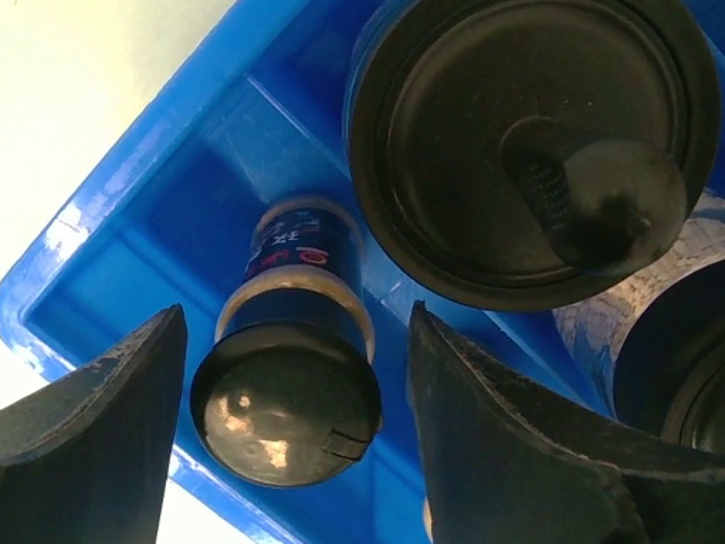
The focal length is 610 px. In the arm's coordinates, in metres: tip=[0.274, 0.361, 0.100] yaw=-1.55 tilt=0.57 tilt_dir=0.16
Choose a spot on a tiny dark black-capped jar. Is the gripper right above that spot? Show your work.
Tiny dark black-capped jar: at (285, 389)
Spot straight below the gripper: (294, 321)
Offset right in the picture: about 0.000 m
Offset up in the picture: about -0.003 m
Picture right, in the arm's axes = (cos(yaw), sin(yaw)) = (cos(-1.55), sin(-1.55)) = (0.021, -1.000)
Picture up, in the arm's axes = (-sin(yaw), cos(yaw)) = (1.000, 0.021)
Move = offset right * picture right + offset up * picture up = 0.000 * (0.021, -1.000) + (-0.003) * (1.000, 0.021) = (-0.003, 0.000) m
New position = tip + move = (0.274, 0.361) + (-0.003, 0.000) = (0.271, 0.361) m
Length of the move = sqrt((-0.003)^2 + 0.000^2) = 0.003 m
Lined up (within 0.02 m)? 0.003 < 0.02, so yes
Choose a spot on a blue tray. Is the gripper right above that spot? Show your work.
Blue tray: at (231, 144)
Spot straight below the gripper: (294, 321)
Offset right in the picture: about -0.030 m
Offset up in the picture: about 0.031 m
Picture right, in the arm's axes = (cos(yaw), sin(yaw)) = (cos(-1.55), sin(-1.55)) = (0.021, -1.000)
Picture up, in the arm's axes = (-sin(yaw), cos(yaw)) = (1.000, 0.021)
Move = offset right * picture right + offset up * picture up = -0.030 * (0.021, -1.000) + 0.031 * (1.000, 0.021) = (0.030, 0.031) m
New position = tip + move = (0.274, 0.361) + (0.030, 0.031) = (0.304, 0.392) m
Length of the move = sqrt(0.030^2 + 0.031^2) = 0.043 m
Lined up (within 0.02 m)? 0.043 >= 0.02, so no
